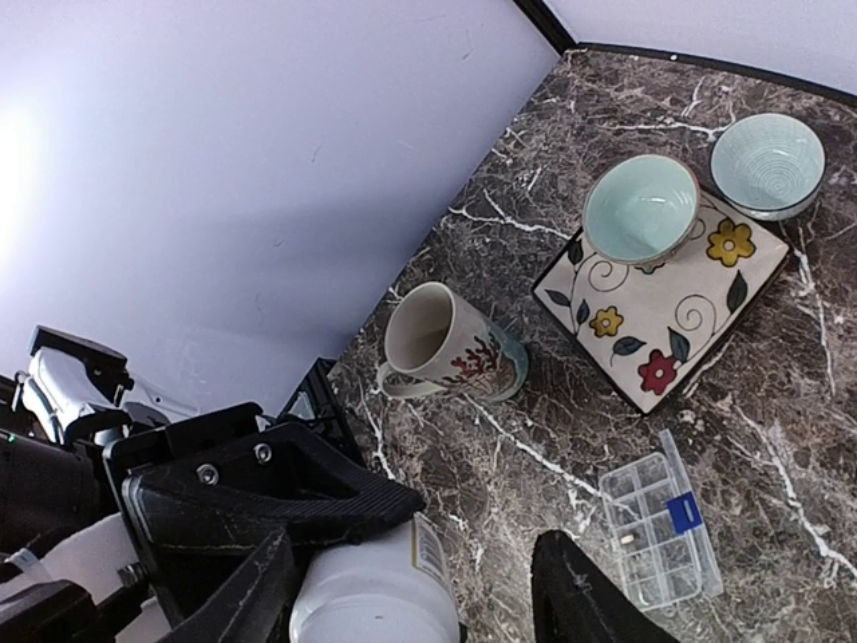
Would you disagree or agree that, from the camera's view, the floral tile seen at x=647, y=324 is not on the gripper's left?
agree
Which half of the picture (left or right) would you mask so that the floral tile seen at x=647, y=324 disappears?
right
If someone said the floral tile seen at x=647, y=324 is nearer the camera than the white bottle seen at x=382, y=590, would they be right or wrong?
wrong
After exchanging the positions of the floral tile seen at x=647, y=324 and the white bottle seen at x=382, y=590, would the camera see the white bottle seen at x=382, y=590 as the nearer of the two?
no
